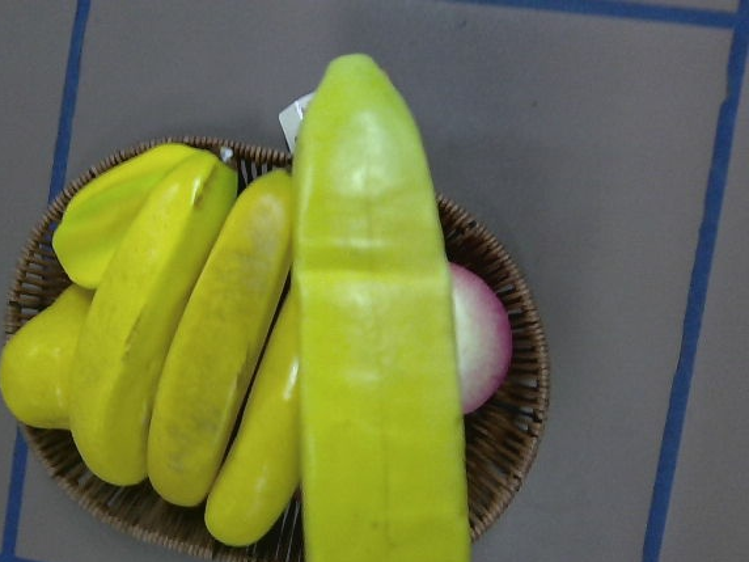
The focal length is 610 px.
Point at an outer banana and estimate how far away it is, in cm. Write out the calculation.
Pixel: (153, 269)
Edge pixels: (91, 471), (193, 153)
Apparent size = √((193 − 91)² + (471 − 153)²) = 334 px
Actual size ≈ 16.6 cm
Depth = focal length × actual size ÷ apparent size = 610 × 16.6 ÷ 334 = 30.3 cm
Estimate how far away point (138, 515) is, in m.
0.355
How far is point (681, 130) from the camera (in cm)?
35.2
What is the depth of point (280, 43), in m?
0.377
